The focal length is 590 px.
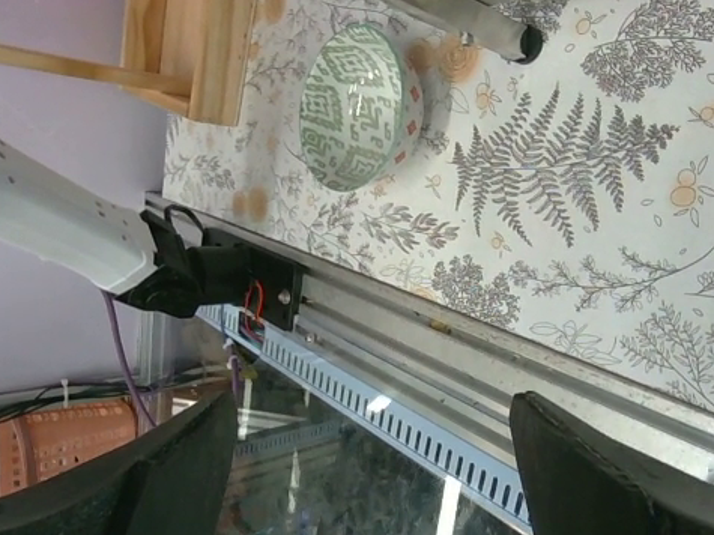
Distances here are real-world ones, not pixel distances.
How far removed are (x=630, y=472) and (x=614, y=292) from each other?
292 millimetres

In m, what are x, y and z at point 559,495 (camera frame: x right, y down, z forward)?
(0.038, 0.042, 0.105)

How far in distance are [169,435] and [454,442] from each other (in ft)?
1.219

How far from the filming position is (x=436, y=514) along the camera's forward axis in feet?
1.494

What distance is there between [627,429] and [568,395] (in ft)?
0.137

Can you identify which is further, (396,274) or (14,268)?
(14,268)

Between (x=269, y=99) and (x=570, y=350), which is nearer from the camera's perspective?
(x=570, y=350)

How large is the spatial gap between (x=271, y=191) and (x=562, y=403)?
0.543m

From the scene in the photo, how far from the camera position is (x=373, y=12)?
500 mm

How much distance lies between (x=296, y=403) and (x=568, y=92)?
39.5cm

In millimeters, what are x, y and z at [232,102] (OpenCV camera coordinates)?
(-136, -179, 660)

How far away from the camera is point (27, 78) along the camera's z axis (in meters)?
0.750

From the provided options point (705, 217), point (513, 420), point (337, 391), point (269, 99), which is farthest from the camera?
point (269, 99)

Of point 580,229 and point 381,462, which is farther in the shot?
point 381,462

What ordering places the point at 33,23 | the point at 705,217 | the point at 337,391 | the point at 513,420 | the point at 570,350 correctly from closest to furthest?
the point at 513,420, the point at 705,217, the point at 570,350, the point at 337,391, the point at 33,23

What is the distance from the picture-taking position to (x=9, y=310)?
793 mm

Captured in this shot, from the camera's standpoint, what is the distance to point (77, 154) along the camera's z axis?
80.9 cm

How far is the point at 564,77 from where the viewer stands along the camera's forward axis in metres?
0.369

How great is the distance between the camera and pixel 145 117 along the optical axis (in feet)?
2.793

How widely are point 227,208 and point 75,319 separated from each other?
0.331m

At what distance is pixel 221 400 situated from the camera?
0.133 m

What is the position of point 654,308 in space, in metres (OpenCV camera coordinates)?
(0.170, 0.024, 0.328)

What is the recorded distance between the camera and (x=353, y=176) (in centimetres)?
47.1
